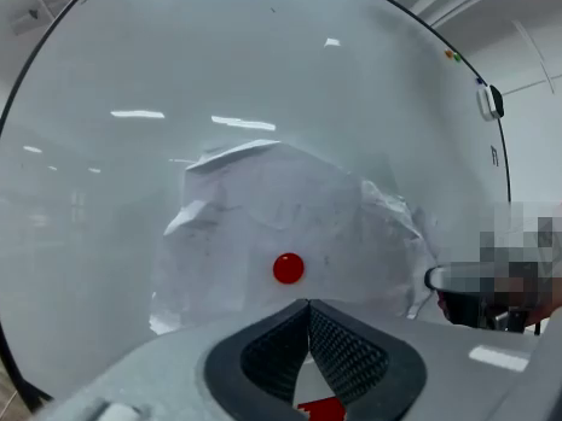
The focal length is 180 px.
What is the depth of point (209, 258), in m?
0.153
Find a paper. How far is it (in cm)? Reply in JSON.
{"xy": [273, 209], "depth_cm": 17.3}
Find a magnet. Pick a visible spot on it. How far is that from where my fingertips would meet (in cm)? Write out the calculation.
Where the fingertips would meet: pixel (321, 296), depth ≈ 11.0 cm
Magnet: pixel (287, 267), depth ≈ 17.7 cm
Forward = object depth - fingertip depth = 17.7 - 11.0 = 6.7 cm
Right of the fingertips ≈ -3.0 cm
Down from the fingertips ≈ 0.1 cm
Straight-line distance = √(forward² + right² + down²) = √(6.7² + (-3.0)² + 0.1²) = 7.3 cm
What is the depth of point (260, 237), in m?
0.169
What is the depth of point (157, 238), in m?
0.140
